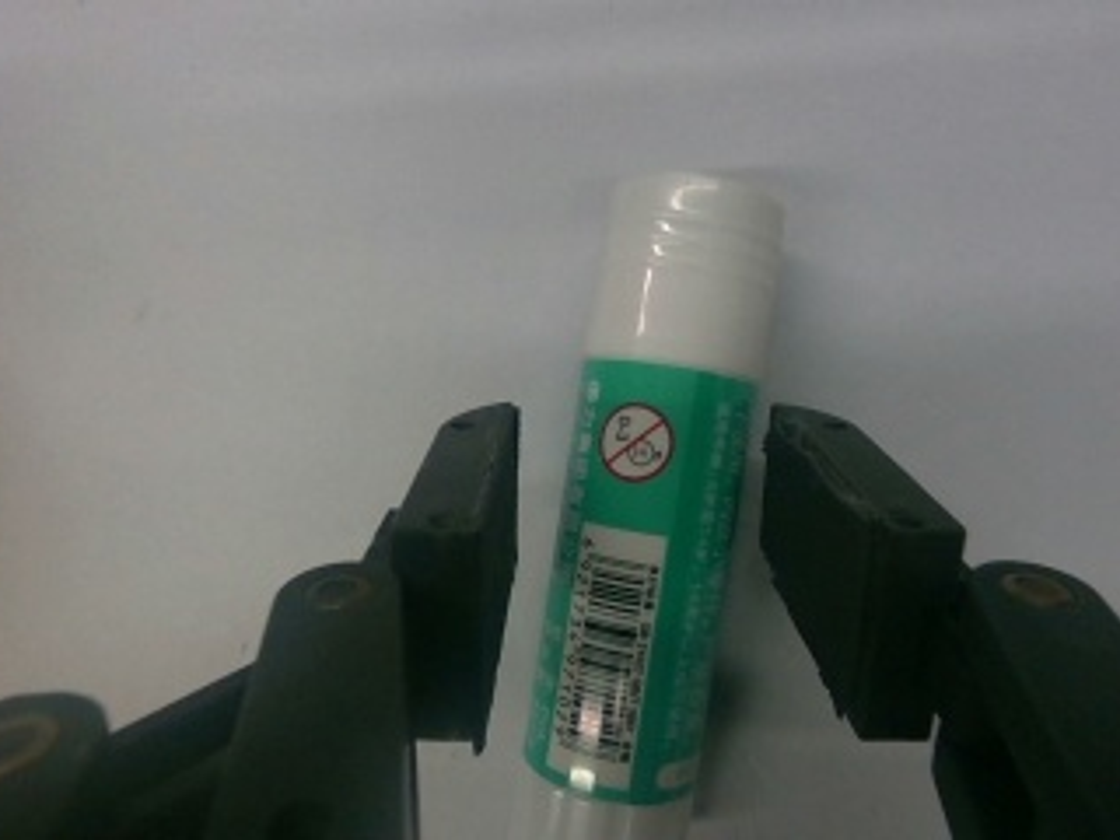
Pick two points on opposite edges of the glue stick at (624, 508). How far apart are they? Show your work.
Physical span ≈ 2.3 cm
Endpoints: (564, 499), (733, 527)
Span in pixels = √((733 − 564)² + (527 − 499)²) = 171 px
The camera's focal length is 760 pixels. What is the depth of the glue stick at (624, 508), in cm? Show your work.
Distance from the camera = focal length × physical span / span in pixels = 760 × 2.3 / 171 = 10.2 cm
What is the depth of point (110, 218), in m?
0.142
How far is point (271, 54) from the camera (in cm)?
13.7
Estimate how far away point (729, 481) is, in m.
0.100
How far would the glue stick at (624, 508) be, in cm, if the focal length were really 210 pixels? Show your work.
Distance from the camera = focal length × physical span / span in pixels = 210 × 2.3 / 171 = 2.8 cm
